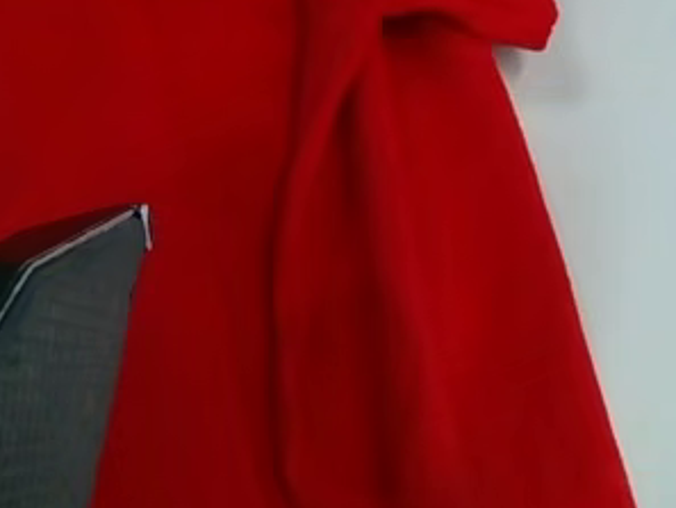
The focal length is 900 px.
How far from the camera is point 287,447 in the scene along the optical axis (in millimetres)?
164

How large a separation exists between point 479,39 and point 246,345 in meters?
0.097

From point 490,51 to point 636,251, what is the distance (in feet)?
0.198

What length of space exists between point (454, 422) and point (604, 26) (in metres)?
0.136

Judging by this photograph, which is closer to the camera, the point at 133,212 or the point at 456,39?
the point at 133,212

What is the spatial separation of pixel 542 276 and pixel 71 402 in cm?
12.0

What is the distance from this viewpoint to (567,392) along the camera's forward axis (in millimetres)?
171

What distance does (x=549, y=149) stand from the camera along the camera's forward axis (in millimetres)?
221

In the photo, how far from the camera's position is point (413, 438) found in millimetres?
162

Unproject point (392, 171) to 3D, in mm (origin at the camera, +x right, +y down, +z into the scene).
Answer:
(12, -18, 189)

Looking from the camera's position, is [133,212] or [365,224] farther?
[365,224]

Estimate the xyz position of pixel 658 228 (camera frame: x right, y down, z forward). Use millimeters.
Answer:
(77, -6, 209)

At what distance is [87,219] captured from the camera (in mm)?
100

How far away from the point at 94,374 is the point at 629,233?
0.151 metres

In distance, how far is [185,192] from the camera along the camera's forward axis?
0.623 ft

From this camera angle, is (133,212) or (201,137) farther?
(201,137)

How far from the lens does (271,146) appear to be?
0.199m

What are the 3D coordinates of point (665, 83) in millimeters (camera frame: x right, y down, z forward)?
(90, -47, 236)

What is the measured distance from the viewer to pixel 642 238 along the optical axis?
0.681 ft

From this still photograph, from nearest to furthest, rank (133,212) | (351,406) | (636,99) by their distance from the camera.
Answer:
1. (133,212)
2. (351,406)
3. (636,99)

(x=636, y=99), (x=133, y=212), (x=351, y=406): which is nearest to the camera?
(x=133, y=212)

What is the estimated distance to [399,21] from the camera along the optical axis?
0.714ft
